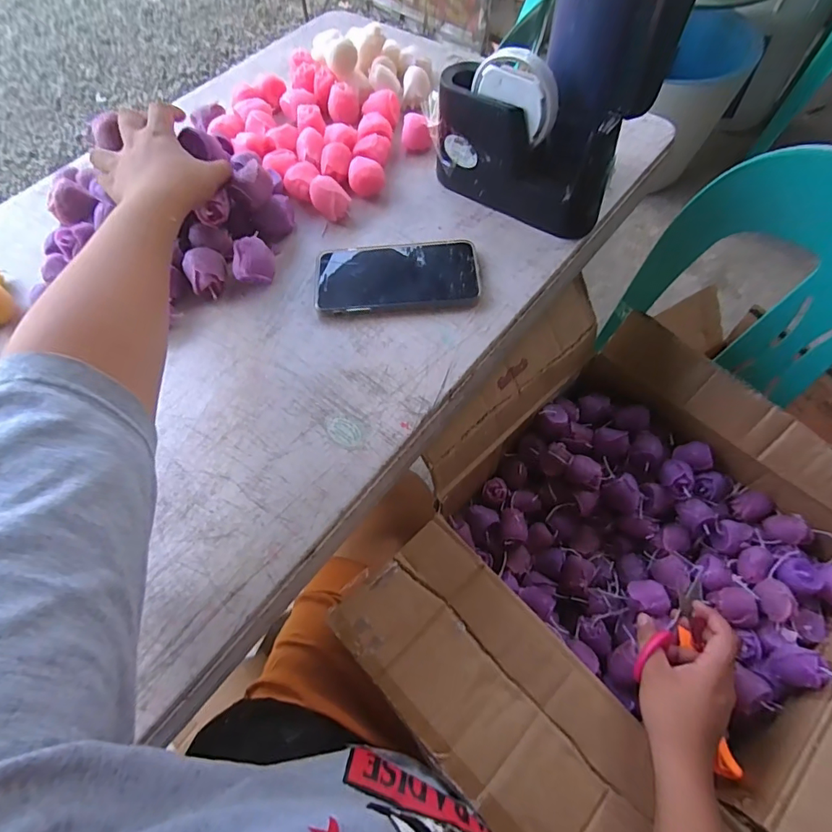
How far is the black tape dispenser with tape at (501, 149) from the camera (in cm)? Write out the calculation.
Edge pixels: (439, 111), (609, 180)
True size across the view: about 18.2 cm
Size in pixels = sqrt((609 - 439)^2 + (180 - 111)^2) = 183 px
Focal length: about 460 px
Distance from the camera = focal length * true size / size in pixels = 460 * 18.2 / 183 = 45.7 cm
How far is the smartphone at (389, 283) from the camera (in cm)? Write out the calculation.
Edge pixels: (316, 285), (479, 272)
True size across the view: about 16.0 cm
Size in pixels = sqrt((479 - 316)^2 + (285 - 272)^2) = 164 px
Distance from the camera = focal length * true size / size in pixels = 460 * 16.0 / 164 = 44.9 cm
